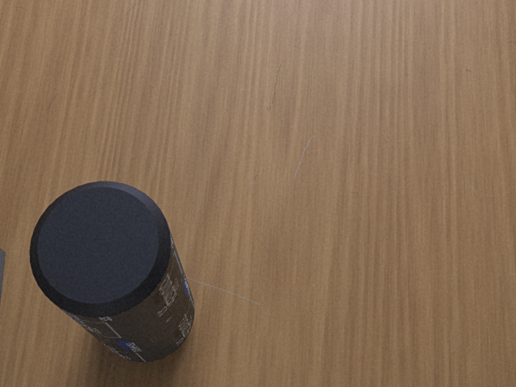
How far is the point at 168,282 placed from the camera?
11.32 inches

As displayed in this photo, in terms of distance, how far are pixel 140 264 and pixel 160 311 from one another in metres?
0.039

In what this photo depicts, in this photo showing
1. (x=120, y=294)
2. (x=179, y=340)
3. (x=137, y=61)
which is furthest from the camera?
(x=137, y=61)

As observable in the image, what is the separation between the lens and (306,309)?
40.1cm

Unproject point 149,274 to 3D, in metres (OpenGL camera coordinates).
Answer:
(-0.040, -0.030, -0.270)

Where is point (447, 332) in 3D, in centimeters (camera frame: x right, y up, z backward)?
(10.2, -7.5, -39.8)

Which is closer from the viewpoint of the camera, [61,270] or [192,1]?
[61,270]

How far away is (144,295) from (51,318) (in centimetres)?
14.9

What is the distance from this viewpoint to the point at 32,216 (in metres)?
0.418

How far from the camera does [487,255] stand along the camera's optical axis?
1.354 ft

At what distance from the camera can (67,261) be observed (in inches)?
10.68

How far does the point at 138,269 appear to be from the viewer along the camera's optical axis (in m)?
0.271

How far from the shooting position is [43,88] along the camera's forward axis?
446 millimetres

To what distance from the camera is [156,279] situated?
10.72 inches

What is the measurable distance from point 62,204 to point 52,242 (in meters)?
0.015

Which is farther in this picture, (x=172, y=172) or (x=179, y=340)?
(x=172, y=172)
